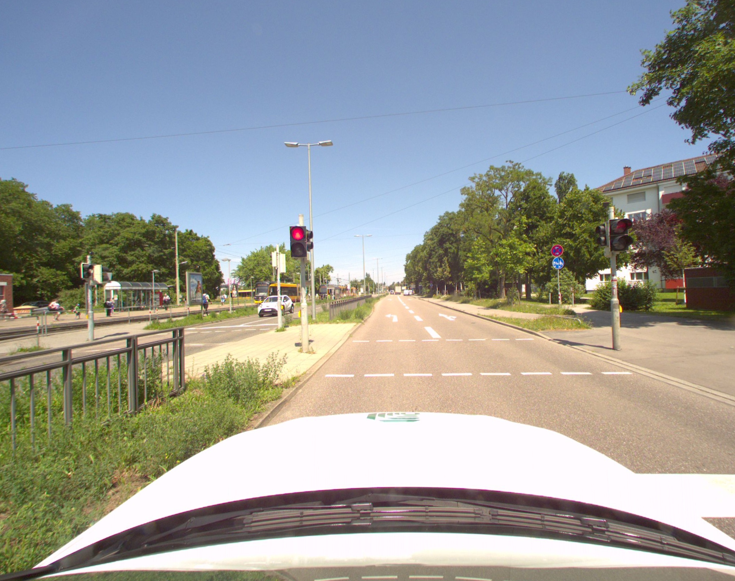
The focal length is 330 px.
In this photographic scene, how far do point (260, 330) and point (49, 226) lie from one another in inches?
3002

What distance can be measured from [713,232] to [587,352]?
10384mm

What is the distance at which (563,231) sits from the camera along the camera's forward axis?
27.8 meters

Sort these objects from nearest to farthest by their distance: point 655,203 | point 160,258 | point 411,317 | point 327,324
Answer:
point 327,324, point 411,317, point 655,203, point 160,258

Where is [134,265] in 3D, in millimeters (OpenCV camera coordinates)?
(-35390, -3835, 52381)

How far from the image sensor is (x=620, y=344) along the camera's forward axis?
25.4ft

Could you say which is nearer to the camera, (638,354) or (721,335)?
(638,354)

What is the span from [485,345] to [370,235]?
34.6 m

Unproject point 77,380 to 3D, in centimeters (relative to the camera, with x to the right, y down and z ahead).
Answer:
(-324, 100, 391)

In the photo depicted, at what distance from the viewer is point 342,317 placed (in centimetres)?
1572

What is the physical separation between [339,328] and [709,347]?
407 inches

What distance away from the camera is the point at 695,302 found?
16.5m

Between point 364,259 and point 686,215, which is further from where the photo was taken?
point 364,259

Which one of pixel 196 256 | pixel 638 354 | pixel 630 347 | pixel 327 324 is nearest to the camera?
pixel 638 354

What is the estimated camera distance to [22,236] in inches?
2430

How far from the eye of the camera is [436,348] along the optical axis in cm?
830

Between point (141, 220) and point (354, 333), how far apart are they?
62524 millimetres

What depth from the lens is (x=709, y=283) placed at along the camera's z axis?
16.8 metres

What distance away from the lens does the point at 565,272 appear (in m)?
25.3

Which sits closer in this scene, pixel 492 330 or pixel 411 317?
pixel 492 330

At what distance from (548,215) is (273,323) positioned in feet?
105

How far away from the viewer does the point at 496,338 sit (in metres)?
9.65

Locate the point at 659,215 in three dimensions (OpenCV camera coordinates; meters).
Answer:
(26.91, -6.79, 28.07)
